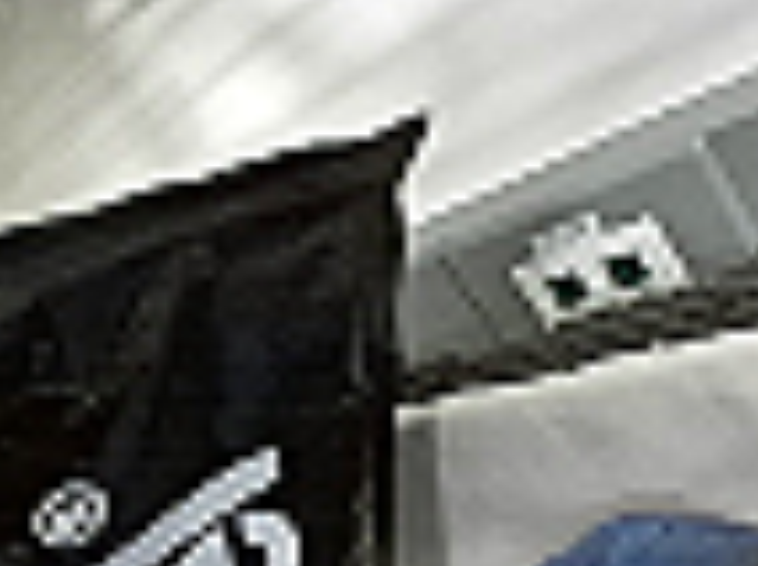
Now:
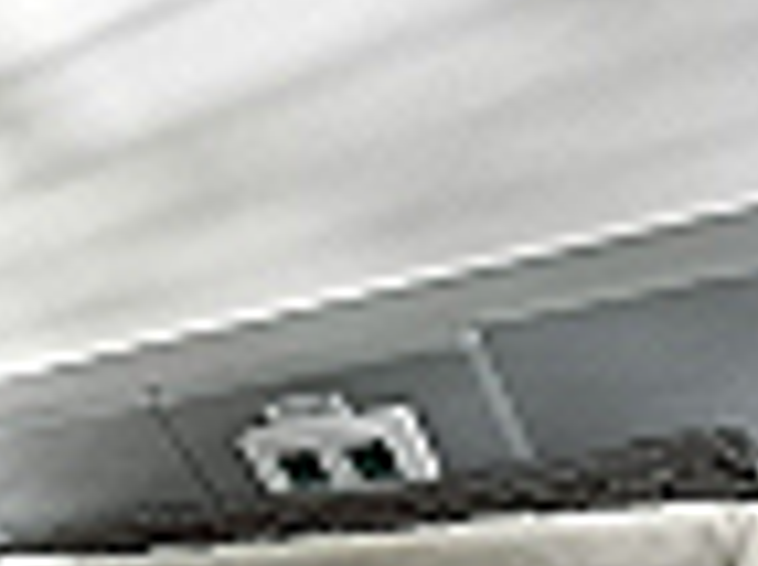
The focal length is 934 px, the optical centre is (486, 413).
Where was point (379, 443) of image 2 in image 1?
[632, 254]
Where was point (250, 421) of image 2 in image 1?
[522, 253]
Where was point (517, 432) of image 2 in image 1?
[747, 223]
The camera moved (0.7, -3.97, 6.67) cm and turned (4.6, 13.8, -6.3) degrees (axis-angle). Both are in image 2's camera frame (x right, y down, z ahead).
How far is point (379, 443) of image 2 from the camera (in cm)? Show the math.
Match in image 1: (632, 254)
Lens distortion: small
Corrected for the turn = (632, 254) rotated by (-4.6, -13.8, 6.3) degrees = (418, 336)
Shift in y = 336 - 443 = -107 px
Pixels from centre = 336 - 413 = -77 px
Depth = (focal length * move down - pixels from centre * move ahead) / shift = (934 * (-3.97) - (-77) * 6.67) / (-107) = (-3707.98 - (-513.59)) / (-107) = -3194.39 / (-107) = 29.9 cm
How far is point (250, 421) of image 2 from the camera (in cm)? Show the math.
Match in image 1: (522, 253)
Lens distortion: small
Corrected for the turn = (522, 253) rotated by (-4.6, -13.8, 6.3) degrees = (309, 320)
Shift in y = 320 - 421 = -101 px
Pixels from centre = 320 - 413 = -93 px
Depth = (focal length * move down - pixels from centre * move ahead) / shift = (934 * (-3.97) - (-93) * 6.67) / (-101) = (-3707.98 - (-620.31)) / (-101) = -3087.67 / (-101) = 30.6 cm
